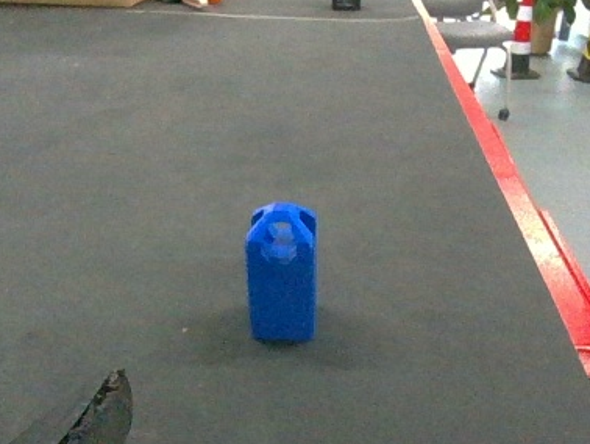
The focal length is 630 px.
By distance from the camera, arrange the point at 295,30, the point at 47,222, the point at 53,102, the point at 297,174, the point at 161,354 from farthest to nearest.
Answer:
the point at 295,30
the point at 53,102
the point at 297,174
the point at 47,222
the point at 161,354

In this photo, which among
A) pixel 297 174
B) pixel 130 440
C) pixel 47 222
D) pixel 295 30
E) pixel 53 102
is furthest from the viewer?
pixel 295 30

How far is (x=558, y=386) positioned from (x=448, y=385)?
7.5cm

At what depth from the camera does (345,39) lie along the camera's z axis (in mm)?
1351

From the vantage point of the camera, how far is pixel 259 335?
45.6 cm

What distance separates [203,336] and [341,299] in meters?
0.115

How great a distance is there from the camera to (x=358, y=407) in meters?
0.402

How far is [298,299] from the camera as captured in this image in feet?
1.440

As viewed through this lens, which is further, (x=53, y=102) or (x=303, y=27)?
(x=303, y=27)

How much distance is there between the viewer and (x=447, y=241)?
590 mm

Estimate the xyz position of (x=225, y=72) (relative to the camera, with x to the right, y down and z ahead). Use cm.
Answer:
(-12.0, -26.0, 110.8)

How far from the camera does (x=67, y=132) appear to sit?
2.776 feet

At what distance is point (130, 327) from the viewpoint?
475 mm

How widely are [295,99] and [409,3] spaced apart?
3.155ft

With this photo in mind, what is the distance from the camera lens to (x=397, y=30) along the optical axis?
56.76 inches

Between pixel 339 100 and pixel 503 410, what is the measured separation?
0.663 metres

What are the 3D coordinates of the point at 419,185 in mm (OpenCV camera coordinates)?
(141, -41, 706)

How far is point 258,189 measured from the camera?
692mm

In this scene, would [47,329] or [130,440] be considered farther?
[47,329]

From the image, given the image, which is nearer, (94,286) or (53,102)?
(94,286)

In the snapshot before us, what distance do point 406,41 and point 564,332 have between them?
996 millimetres

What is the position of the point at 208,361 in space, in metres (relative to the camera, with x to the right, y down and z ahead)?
(-0.060, 0.098, 0.440)

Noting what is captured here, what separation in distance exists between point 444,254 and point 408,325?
4.65 inches
